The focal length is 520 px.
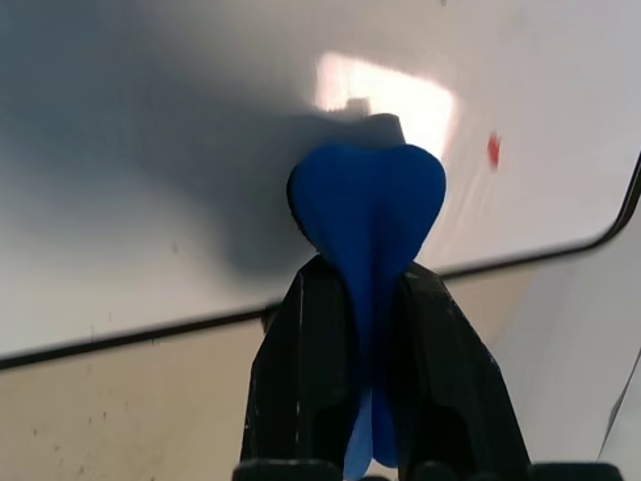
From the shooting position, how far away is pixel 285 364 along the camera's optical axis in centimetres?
8.7

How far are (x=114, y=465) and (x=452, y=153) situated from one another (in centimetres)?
16.4

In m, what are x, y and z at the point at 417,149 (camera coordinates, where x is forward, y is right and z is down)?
(0.116, 0.022, -0.021)

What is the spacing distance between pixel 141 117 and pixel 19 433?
112 mm

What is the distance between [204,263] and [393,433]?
6.0 centimetres

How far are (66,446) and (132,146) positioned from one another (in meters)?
0.117

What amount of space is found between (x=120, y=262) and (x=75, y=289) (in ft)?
0.043

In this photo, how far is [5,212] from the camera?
0.111m

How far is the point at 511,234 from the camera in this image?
15.1 centimetres

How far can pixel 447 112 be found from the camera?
0.124 metres

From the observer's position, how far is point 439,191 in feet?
0.372

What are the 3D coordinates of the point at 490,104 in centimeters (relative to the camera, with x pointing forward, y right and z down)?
(12.6, 4.2, -3.3)

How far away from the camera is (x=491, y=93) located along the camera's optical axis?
0.124m

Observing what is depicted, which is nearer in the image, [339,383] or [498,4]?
[339,383]

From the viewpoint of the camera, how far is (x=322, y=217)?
0.359 feet

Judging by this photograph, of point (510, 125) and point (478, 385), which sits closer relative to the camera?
point (478, 385)

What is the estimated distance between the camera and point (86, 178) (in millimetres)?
111

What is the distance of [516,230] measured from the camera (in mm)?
151

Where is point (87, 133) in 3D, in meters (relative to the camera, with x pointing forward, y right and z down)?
(0.107, -0.048, -0.022)

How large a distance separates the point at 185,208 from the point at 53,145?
0.031 m

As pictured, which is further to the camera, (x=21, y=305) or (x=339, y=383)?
(x=21, y=305)
